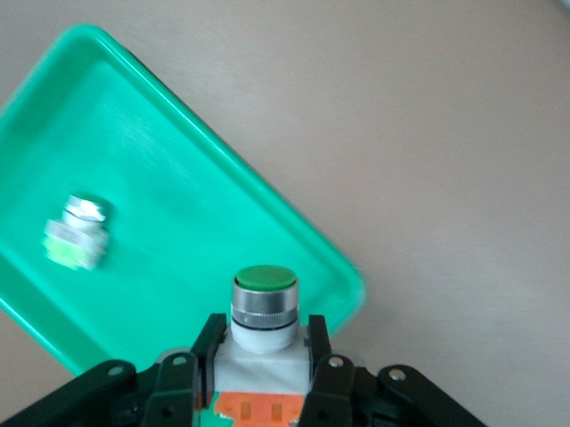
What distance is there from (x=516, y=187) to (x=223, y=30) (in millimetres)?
285

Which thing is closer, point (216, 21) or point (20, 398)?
point (216, 21)

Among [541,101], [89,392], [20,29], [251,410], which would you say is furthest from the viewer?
[20,29]

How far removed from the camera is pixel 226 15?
0.294m

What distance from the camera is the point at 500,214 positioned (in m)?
0.297

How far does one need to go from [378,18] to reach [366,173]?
5.06 inches

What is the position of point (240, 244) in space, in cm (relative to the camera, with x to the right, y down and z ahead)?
(-4.3, 2.5, 31.6)

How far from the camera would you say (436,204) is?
30.0cm

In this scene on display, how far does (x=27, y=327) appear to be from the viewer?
1.034 feet

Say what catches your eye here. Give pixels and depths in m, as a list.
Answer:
- light-green cap (78, 234): 0.297 m
- green cap (264, 279): 0.133 m
- green tray (178, 169): 0.312 m

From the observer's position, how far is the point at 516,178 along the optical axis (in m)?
0.292

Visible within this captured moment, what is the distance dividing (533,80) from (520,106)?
2.2 cm

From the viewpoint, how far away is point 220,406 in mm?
128

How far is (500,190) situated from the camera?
295 mm

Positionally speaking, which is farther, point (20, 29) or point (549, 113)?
point (20, 29)

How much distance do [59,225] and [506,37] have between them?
0.407 m

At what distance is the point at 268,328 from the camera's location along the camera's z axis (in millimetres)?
127

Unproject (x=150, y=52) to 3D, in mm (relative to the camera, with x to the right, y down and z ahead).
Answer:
(-121, -146, 302)
